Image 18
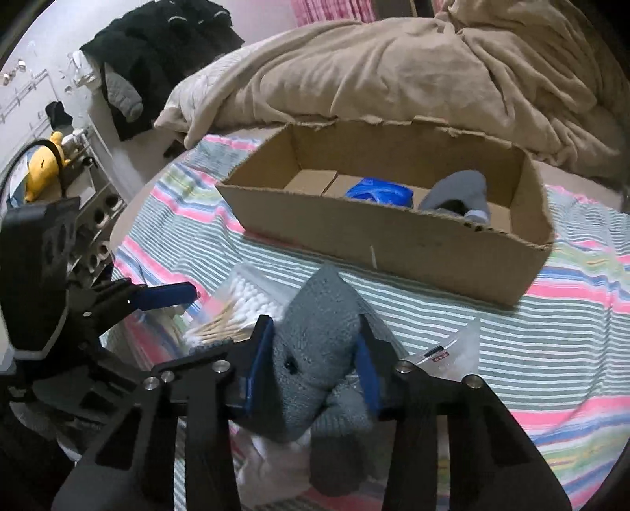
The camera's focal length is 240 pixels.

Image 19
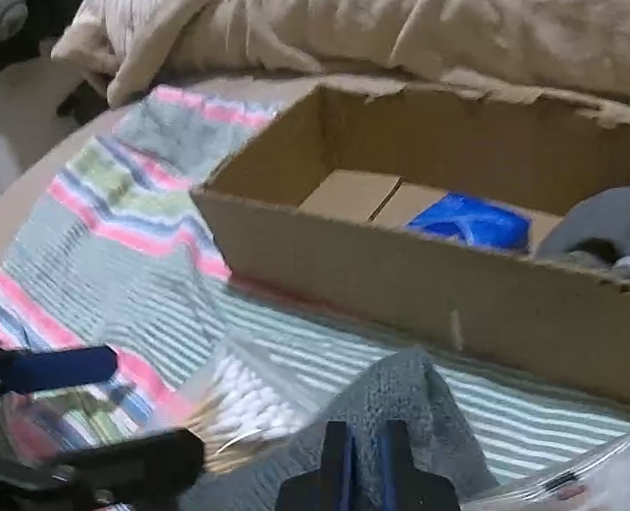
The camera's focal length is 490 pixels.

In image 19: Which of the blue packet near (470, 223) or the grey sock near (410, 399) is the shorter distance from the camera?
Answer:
The grey sock
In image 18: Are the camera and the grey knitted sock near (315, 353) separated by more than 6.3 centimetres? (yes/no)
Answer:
Yes
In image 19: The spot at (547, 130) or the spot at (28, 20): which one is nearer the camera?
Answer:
The spot at (547, 130)
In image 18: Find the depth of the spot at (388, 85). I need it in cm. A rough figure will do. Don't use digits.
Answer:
Thirty-three centimetres
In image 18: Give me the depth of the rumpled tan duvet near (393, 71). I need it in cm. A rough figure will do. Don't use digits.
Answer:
Thirty-one centimetres
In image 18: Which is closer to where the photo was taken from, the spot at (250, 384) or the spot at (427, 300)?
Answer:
The spot at (250, 384)
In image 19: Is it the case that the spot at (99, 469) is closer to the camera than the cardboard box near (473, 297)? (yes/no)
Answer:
Yes
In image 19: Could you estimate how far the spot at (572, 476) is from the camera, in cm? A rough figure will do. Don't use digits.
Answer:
Eleven centimetres
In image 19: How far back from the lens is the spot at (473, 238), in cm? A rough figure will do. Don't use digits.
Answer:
Twenty-two centimetres
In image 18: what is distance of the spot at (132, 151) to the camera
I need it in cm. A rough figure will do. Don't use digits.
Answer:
One hundred twenty centimetres
